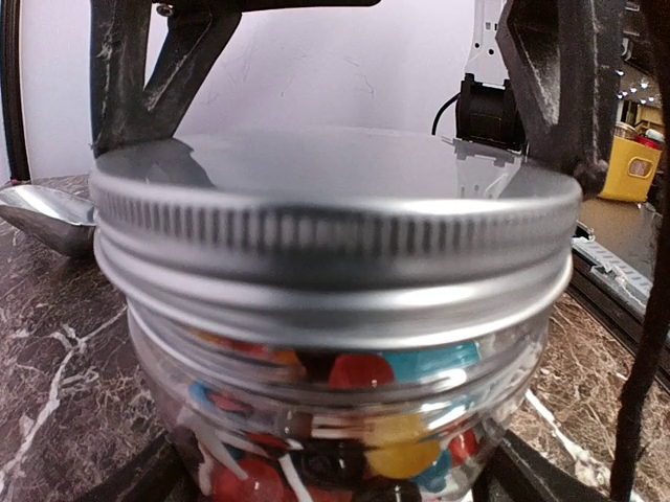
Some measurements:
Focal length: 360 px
(1) Give the lateral move that would center the gripper on the metal scoop seen at x=57, y=217.
Options: 19.9 cm left | 19.9 cm right
Solution: 19.9 cm left
(2) What's the approach-axis offset to the metal scoop seen at x=57, y=217 from the fingertips?
Options: 6.4 cm | 13.9 cm
Solution: 13.9 cm
(3) Would the jaws have to travel up or down in the wrist-cam image to be aimed directly at the metal scoop seen at x=57, y=217?
Options: up | down
Solution: up
